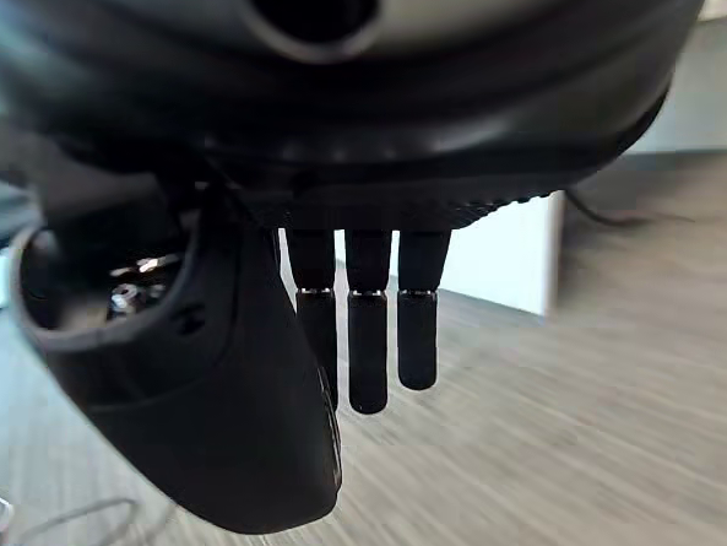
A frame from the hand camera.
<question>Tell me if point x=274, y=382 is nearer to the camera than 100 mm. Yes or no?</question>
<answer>Yes</answer>
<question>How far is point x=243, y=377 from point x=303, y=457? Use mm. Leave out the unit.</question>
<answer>30</answer>
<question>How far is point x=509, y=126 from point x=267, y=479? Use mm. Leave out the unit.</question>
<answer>81</answer>
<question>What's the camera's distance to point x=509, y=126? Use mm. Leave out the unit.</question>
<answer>63</answer>
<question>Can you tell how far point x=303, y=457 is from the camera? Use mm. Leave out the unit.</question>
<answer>80</answer>
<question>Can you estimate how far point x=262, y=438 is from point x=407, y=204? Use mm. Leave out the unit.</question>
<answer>55</answer>
